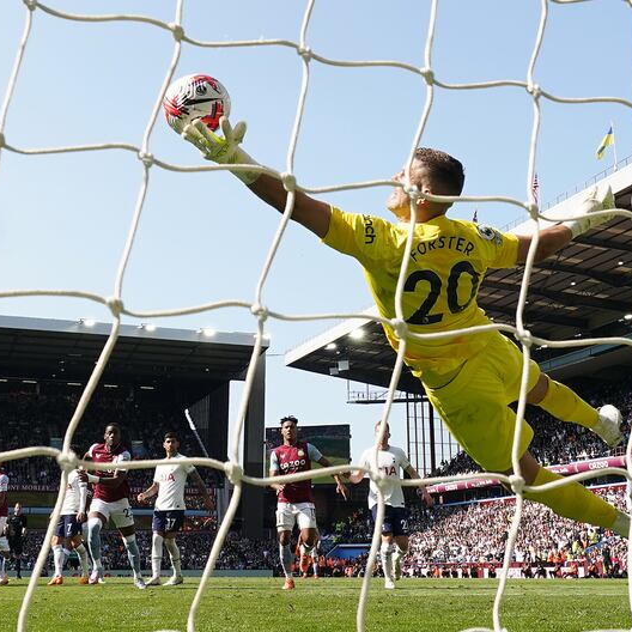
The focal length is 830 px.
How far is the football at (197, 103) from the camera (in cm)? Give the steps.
Opposite edges: (163, 103), (230, 103)
Physical size: about 27.3 cm
Size in pixels = 230 - 163 = 67 px
Depth = focal length * physical size / size in pixels = 830 * 27.3 / 67 = 338.2 cm
